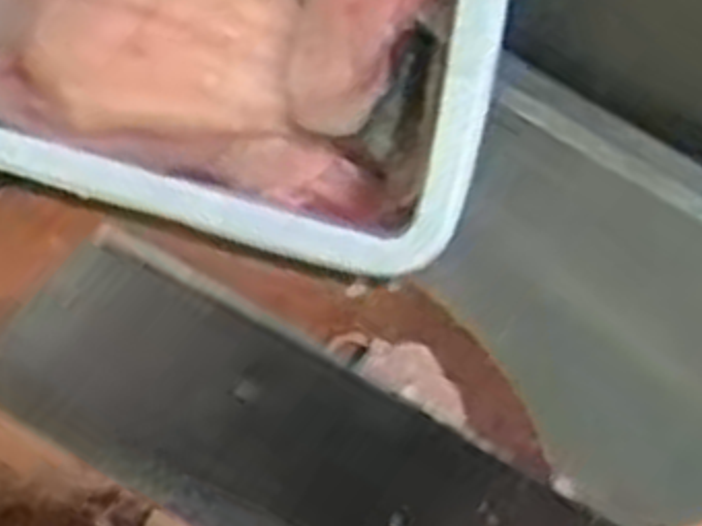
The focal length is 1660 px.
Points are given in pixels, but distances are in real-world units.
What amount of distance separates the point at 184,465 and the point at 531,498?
0.100 m

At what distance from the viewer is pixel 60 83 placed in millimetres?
880

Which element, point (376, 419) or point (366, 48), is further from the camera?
point (366, 48)

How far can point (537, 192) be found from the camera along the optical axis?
3.243ft

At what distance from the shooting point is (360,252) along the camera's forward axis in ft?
2.635

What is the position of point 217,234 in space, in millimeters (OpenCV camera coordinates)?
(-65, -14, 814)

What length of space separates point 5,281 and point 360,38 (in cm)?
21.9

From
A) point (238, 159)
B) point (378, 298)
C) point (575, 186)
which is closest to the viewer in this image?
point (378, 298)

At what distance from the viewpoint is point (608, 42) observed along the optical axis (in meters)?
0.983

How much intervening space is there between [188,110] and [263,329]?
1.456 ft

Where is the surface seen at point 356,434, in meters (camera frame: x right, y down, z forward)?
(0.002, 0.047, 0.462)

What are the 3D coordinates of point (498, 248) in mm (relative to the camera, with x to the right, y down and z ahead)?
(89, -9, 1000)

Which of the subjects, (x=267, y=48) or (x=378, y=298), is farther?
(x=267, y=48)

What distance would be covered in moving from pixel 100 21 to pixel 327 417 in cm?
46.7

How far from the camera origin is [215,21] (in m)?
0.873

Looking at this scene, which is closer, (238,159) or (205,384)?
(205,384)

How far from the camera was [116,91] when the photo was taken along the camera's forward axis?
2.848 ft

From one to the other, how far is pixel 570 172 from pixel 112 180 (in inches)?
11.76

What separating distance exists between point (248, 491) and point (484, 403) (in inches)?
11.92

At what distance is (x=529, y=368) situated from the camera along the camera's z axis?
100.4 cm

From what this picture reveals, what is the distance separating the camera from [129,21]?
34.44 inches

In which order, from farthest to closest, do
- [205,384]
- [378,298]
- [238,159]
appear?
[238,159]
[378,298]
[205,384]

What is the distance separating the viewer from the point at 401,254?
31.39 inches
